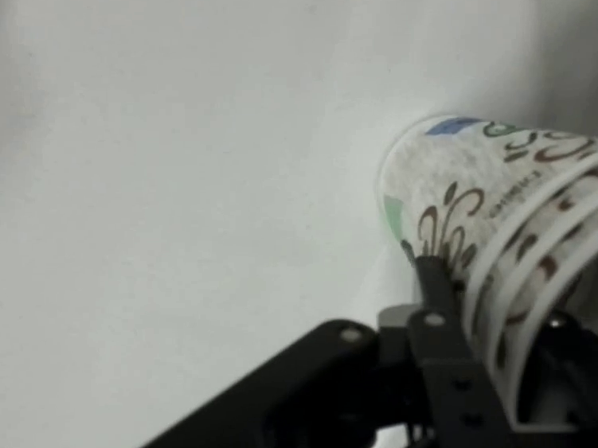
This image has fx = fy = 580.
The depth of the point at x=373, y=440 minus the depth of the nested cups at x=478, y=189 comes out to -4.3 centimeters.
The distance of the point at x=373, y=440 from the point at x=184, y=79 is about 15.1 centimeters.
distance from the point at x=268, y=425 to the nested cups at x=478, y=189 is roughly 10.1 centimeters
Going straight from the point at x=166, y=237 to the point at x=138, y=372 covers 6.6 centimeters.
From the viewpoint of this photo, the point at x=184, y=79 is 22.1 centimeters away.
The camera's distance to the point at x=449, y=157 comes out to 19.5 centimeters.
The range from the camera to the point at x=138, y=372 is 26.3 centimeters.
